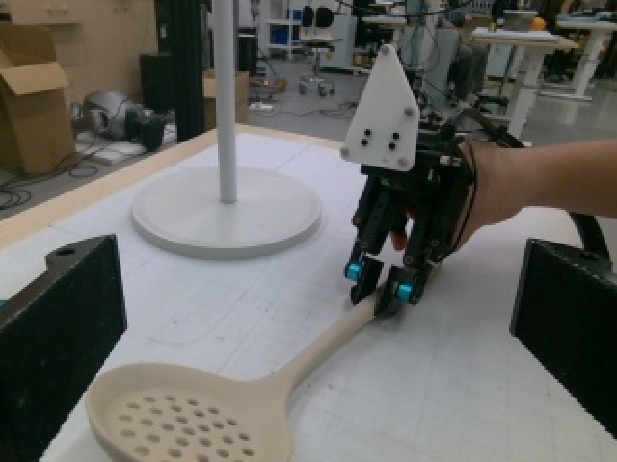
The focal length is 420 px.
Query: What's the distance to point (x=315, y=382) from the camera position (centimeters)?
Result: Around 27.2 cm.
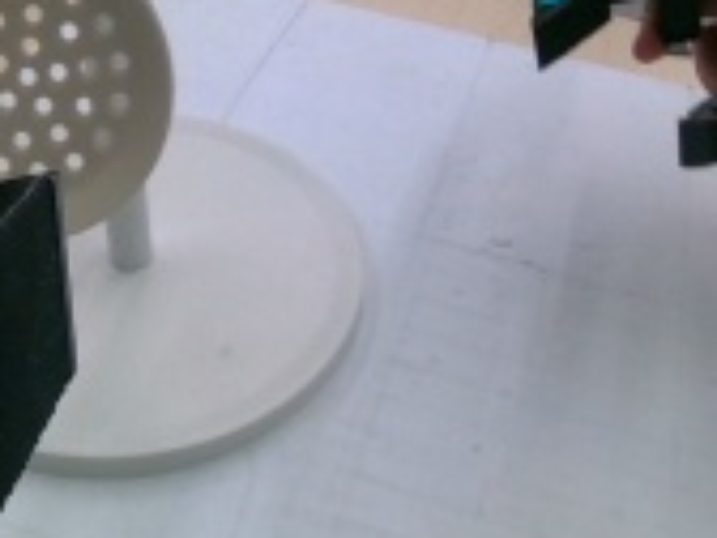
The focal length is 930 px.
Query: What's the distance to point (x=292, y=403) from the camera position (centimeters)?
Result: Around 36.9 cm.
